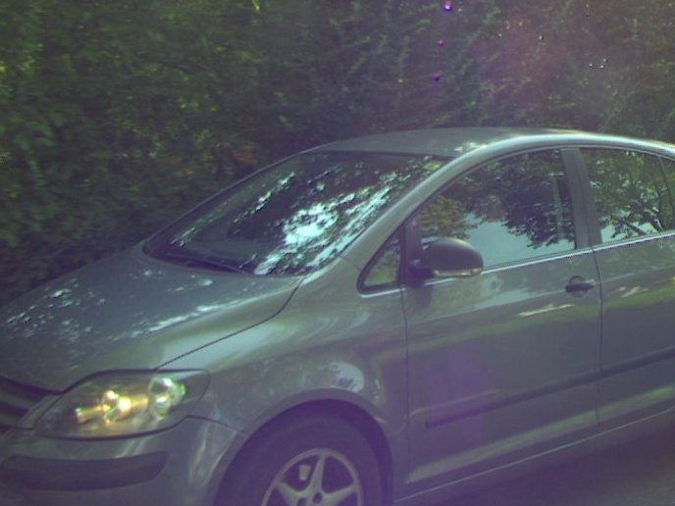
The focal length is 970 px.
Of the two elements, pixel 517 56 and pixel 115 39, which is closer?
pixel 115 39

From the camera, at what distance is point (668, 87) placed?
861 centimetres

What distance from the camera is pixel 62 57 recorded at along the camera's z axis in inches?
221

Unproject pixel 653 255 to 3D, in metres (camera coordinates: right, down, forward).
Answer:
(1.42, 0.01, 4.27)

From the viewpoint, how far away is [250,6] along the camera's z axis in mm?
6661

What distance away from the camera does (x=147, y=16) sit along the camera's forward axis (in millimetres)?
7160

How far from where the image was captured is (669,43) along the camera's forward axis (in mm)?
8563

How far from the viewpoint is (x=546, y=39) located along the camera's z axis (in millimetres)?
7691

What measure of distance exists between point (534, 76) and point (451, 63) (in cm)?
91

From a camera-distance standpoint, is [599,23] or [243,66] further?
[599,23]

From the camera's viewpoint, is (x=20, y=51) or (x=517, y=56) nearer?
(x=20, y=51)

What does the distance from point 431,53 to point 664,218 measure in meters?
2.63

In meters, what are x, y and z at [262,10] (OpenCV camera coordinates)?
(-0.51, -1.63, 6.70)

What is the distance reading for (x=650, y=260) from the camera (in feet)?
13.9

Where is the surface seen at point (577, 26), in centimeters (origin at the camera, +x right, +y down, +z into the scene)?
(201, -181, 784)

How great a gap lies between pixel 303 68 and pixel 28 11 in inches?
93.7

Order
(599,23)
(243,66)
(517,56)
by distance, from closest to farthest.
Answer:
(243,66), (517,56), (599,23)

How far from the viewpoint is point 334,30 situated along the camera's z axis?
6795 mm

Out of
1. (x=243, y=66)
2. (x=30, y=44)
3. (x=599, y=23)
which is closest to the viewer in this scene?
(x=30, y=44)

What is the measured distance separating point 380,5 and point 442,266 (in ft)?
7.71

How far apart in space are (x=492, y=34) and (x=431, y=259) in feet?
9.45

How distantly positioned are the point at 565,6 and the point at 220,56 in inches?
121

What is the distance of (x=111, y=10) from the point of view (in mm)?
6123
